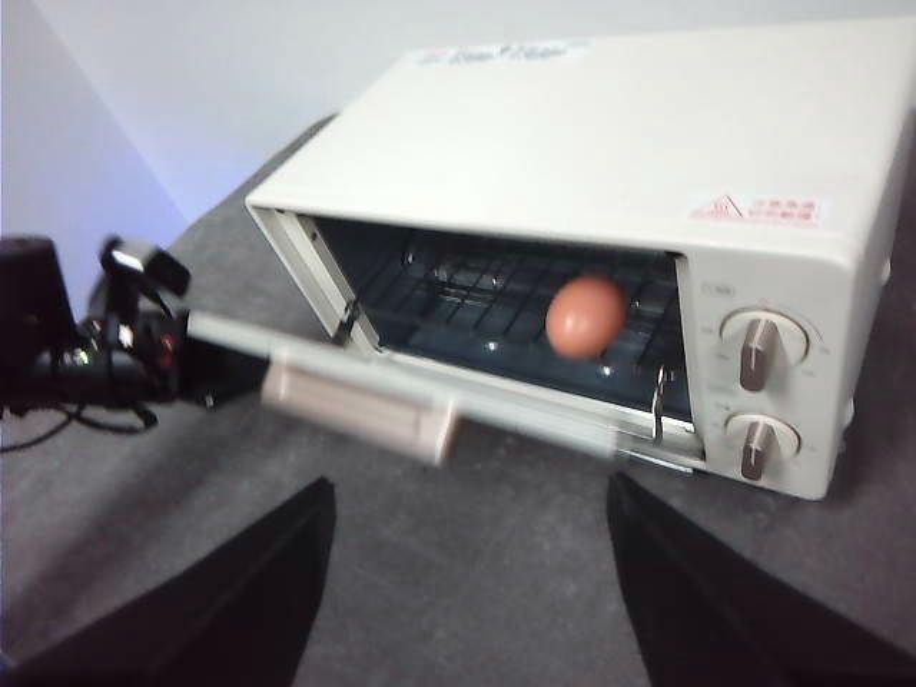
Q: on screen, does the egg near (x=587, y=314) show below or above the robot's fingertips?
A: Above
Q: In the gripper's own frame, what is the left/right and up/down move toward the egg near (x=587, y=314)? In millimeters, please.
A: Right 66 mm, down 45 mm
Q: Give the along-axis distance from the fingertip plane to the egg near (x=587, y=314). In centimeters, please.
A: Around 24.1 cm
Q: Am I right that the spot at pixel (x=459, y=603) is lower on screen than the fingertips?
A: Yes
